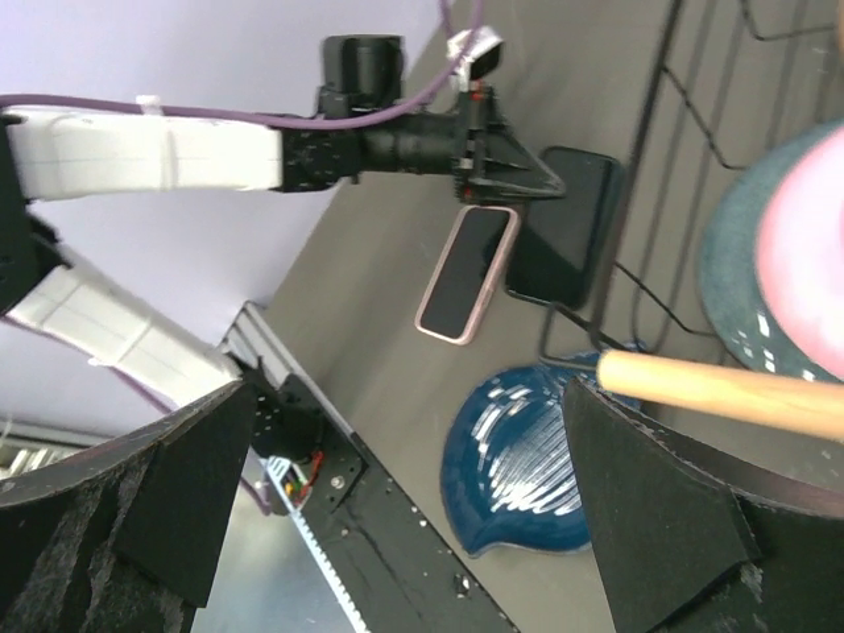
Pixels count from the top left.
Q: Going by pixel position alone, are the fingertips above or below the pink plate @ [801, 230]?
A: The fingertips appear below the pink plate @ [801, 230] in the picture.
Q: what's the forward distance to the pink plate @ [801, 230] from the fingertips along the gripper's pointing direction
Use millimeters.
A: 163 mm.
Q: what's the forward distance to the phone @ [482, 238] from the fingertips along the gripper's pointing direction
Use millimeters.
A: 339 mm.
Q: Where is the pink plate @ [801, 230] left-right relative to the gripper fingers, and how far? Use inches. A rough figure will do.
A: Maybe 9 in to the right.
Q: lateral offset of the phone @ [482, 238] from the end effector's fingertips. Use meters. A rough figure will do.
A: That's 0.07 m to the right.
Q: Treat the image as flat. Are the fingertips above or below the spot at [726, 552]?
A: The fingertips appear above the spot at [726, 552] in the image.
